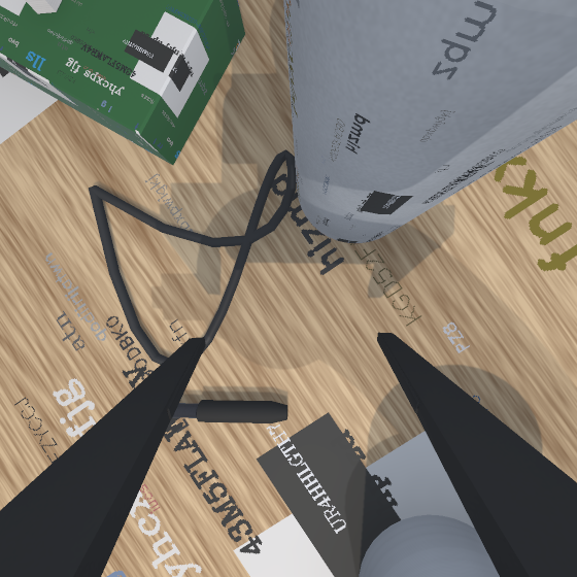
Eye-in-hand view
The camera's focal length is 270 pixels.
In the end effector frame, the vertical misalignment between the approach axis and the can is 6.8 cm up.
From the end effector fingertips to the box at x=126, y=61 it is 12.4 cm.
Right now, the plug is 4.6 cm from the gripper tips.
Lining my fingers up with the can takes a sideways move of 1.3 cm right.
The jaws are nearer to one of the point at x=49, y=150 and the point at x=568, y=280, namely the point at x=568, y=280.
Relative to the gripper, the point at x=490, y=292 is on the right.
